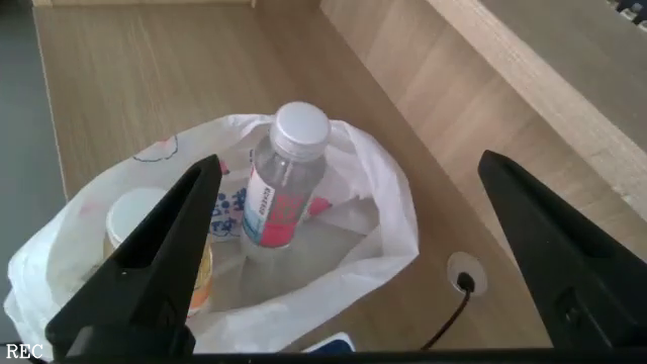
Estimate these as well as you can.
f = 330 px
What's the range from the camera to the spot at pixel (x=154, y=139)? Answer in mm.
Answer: Roughly 372 millimeters from the viewpoint.
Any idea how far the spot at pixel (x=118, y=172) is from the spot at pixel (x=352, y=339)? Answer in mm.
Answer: It's about 270 millimeters.
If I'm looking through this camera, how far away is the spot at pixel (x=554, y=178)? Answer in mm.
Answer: Its depth is about 374 millimeters.
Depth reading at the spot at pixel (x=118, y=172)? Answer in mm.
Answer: Approximately 289 millimeters.
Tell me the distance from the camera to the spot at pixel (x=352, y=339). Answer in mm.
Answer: Maybe 329 millimeters.
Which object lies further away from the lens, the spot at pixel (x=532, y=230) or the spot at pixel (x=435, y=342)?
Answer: Probably the spot at pixel (x=435, y=342).
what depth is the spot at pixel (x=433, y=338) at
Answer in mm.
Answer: Roughly 351 millimeters.
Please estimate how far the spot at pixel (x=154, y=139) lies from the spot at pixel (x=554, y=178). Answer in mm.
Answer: About 458 millimeters, straight-line.
